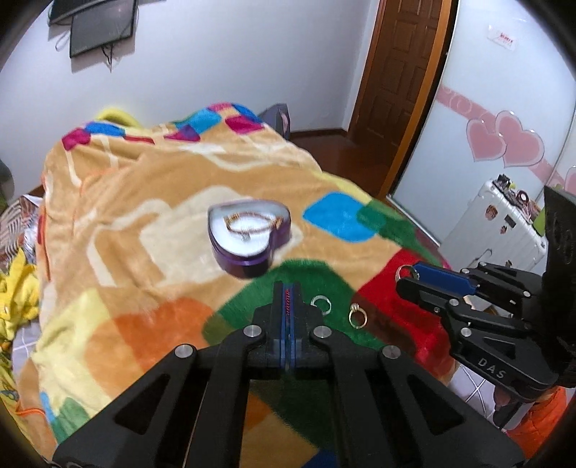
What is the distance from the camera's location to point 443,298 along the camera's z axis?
0.119 metres

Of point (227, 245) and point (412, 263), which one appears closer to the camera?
point (227, 245)

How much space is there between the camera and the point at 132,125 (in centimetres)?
97.8

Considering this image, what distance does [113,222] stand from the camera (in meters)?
0.242

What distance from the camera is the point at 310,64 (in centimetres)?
138.7

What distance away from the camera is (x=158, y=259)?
225 millimetres

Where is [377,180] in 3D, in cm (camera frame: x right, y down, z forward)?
(70.0, -40.4, 162.0)

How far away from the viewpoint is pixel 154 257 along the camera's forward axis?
0.738 ft

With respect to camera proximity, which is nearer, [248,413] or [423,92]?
[248,413]

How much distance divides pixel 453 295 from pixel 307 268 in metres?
0.150

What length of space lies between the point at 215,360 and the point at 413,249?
300 millimetres

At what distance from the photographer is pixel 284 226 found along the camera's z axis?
252 mm

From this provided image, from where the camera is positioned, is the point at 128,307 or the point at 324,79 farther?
the point at 324,79

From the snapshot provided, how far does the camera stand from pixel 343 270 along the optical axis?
23.5cm

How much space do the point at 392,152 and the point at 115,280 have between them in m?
2.036

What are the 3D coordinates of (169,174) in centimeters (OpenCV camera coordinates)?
(-18.8, -9.2, 30.6)

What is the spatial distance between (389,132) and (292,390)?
2.021 metres

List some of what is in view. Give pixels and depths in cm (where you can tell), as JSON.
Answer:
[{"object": "white suitcase", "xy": [496, 230]}, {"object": "purple heart-shaped tin", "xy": [249, 234], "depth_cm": 24.2}, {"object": "wooden door", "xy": [399, 71], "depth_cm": 129.9}, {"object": "stone", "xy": [357, 318], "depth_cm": 20.3}, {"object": "silver ring", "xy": [320, 304]}]
